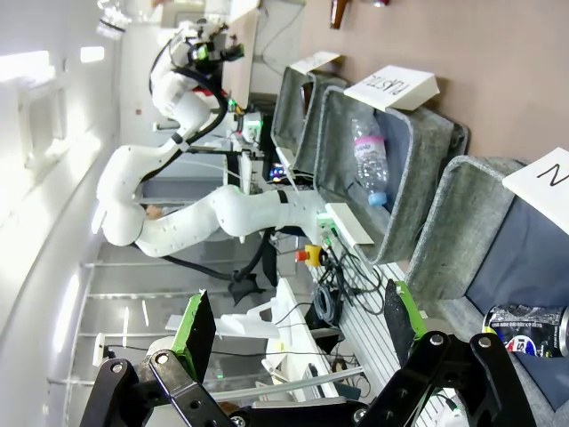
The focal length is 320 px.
The spot at 328,263 sits 1.1 m from the camera.
The depth of the spot at 86,278 is 3.4 m.
The camera depth at the spot at 162,20 is 4.3 m.
The z-distance from the camera to the spot at 43,308 is 2.3 m.
The camera sees the spot at 29,363 at a depth of 1.8 m.
